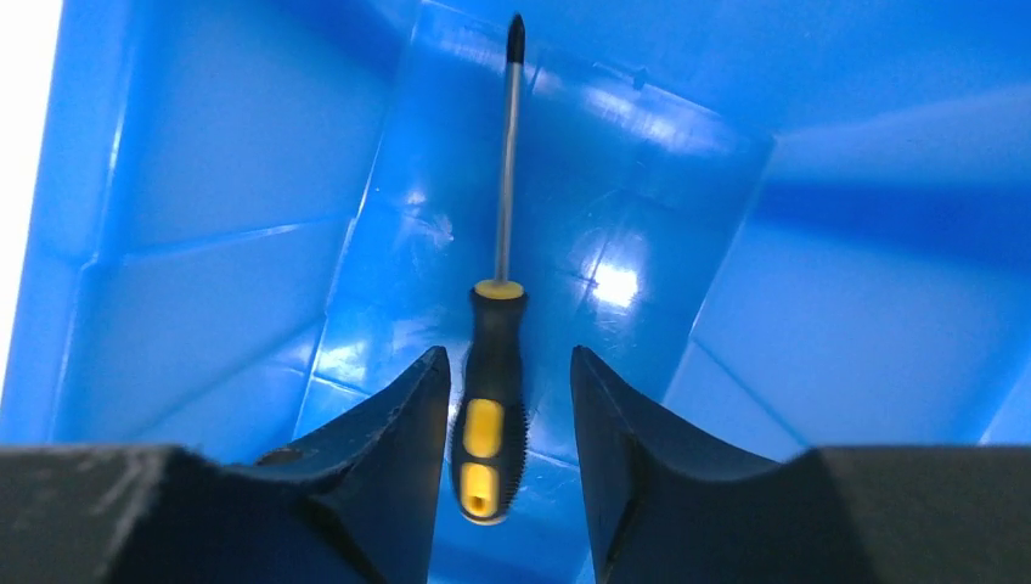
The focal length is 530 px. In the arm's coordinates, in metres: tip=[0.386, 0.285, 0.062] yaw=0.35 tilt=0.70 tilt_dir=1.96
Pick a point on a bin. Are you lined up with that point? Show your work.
Bin: at (219, 183)
Where the gripper would land if lowered vertically: (514, 340)
Gap right in the image ~ -0.057 m
Gap up in the image ~ 0.048 m
Image right, in the arm's axes = (cos(yaw), sin(yaw)) = (cos(0.35), sin(0.35)) = (0.939, 0.343)
Image up, in the arm's axes = (-sin(yaw), cos(yaw)) = (-0.343, 0.939)
Move = gap right * image right + gap up * image up = -0.057 * (0.939, 0.343) + 0.048 * (-0.343, 0.939) = (-0.070, 0.026) m
Goal = tip + move = (0.386, 0.285) + (-0.070, 0.026) = (0.316, 0.311) m
Length of the move = sqrt((-0.070)**2 + 0.026**2) = 0.075 m
Lined up (within 0.02 m)? 0.075 >= 0.02, so no
